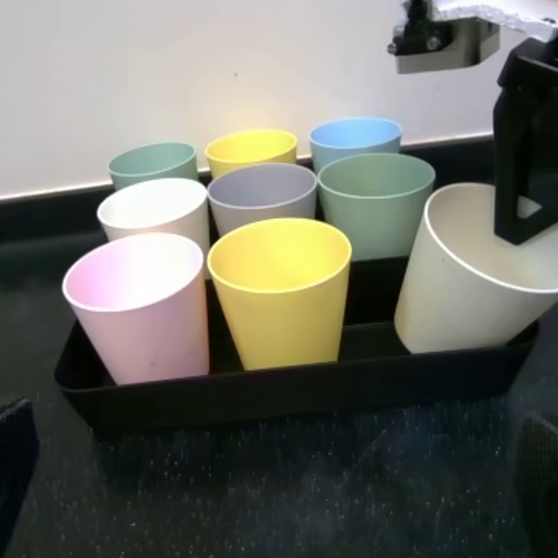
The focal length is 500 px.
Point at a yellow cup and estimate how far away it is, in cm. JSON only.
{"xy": [278, 261], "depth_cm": 29.6}
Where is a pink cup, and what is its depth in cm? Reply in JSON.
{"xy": [132, 284], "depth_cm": 29.9}
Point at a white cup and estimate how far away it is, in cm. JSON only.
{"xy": [484, 284], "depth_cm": 22.3}
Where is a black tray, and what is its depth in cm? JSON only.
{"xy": [380, 377], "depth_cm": 26.2}
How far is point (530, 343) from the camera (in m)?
0.253
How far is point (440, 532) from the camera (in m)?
0.217
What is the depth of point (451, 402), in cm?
27.6
